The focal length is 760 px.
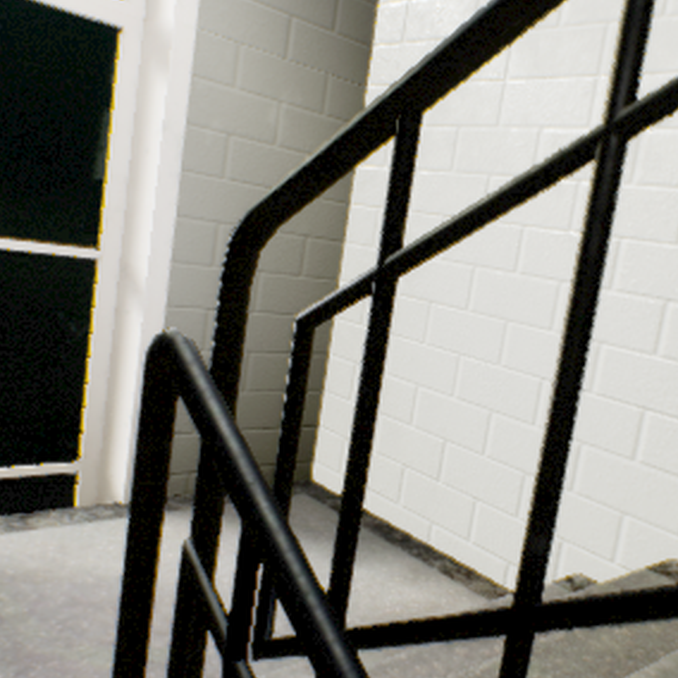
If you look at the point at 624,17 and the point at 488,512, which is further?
the point at 488,512

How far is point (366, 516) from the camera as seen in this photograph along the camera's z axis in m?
3.15

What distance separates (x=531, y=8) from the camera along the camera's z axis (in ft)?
2.55

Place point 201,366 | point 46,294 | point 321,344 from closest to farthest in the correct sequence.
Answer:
point 201,366
point 46,294
point 321,344

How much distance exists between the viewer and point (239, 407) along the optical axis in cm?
327

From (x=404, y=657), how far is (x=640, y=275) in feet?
4.51

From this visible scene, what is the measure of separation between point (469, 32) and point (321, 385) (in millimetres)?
2722

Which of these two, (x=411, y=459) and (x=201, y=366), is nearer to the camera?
(x=201, y=366)

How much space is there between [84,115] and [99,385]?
3.21 feet

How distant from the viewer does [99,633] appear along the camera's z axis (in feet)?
6.91

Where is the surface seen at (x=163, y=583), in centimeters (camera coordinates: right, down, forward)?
(-51, 75, 242)

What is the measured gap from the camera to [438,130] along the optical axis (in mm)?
2966

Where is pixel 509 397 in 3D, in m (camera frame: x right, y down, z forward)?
(0.61, 0.21, 2.63)

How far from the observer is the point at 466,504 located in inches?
109

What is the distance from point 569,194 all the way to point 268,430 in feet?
5.40

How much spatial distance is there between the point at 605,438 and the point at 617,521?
0.86 feet

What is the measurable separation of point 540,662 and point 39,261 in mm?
2341

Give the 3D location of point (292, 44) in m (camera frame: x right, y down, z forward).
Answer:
(-0.15, -1.14, 3.09)

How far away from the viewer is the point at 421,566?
8.90 feet

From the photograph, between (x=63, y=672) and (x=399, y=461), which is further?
(x=399, y=461)

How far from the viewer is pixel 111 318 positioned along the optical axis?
3056 mm

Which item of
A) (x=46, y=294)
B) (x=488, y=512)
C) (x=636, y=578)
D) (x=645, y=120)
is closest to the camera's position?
(x=645, y=120)

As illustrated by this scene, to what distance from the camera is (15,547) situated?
101 inches
